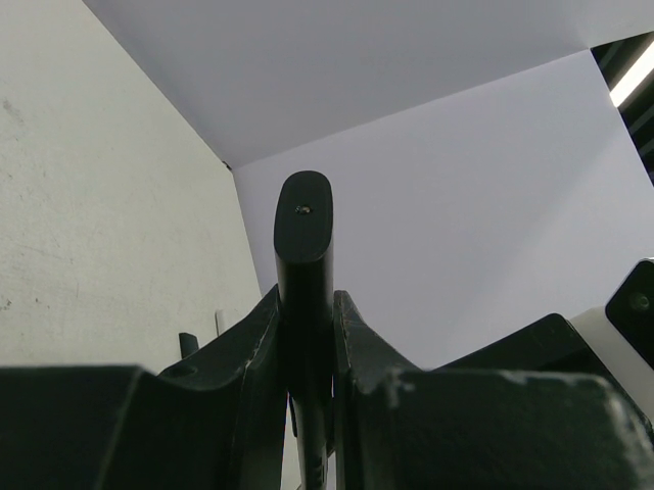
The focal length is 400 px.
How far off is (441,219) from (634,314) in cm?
74.1

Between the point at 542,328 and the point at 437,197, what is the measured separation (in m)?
0.772

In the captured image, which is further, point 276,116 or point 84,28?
point 276,116

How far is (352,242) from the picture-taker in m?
0.936

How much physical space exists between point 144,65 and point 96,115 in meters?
0.282

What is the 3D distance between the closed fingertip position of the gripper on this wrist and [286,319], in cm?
4.8

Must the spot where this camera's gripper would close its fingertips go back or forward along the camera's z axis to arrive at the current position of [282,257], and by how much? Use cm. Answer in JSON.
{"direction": "back", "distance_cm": 6.4}

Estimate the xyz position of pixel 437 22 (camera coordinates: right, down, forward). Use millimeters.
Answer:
(220, -442, 775)

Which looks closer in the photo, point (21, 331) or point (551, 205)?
point (21, 331)

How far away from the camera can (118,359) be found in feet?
1.197

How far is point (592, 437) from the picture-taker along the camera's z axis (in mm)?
30

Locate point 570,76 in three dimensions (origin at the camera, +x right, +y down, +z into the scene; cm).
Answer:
(59.2, -41.9, 95.7)

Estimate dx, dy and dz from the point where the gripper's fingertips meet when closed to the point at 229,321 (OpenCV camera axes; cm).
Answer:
(-15.3, 10.1, 51.4)

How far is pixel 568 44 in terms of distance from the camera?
0.931 metres

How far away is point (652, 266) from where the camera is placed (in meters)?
0.176

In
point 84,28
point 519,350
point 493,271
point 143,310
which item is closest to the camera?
point 519,350

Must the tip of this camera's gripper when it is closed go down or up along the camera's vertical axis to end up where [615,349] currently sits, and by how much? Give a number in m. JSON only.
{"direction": "down", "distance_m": 0.031}

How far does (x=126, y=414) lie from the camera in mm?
33

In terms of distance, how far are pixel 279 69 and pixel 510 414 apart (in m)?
0.838

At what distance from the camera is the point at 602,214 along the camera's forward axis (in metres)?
0.863

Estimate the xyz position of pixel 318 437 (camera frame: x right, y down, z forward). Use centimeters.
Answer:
(-0.2, 6.5, 13.7)

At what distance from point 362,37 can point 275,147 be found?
35.8 cm

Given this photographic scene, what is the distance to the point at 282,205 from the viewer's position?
0.318ft

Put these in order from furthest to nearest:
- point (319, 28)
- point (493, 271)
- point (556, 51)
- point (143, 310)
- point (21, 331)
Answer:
point (556, 51) → point (493, 271) → point (319, 28) → point (143, 310) → point (21, 331)

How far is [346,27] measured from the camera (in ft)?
2.378

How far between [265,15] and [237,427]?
738 millimetres

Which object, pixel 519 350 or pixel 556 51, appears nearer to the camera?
pixel 519 350
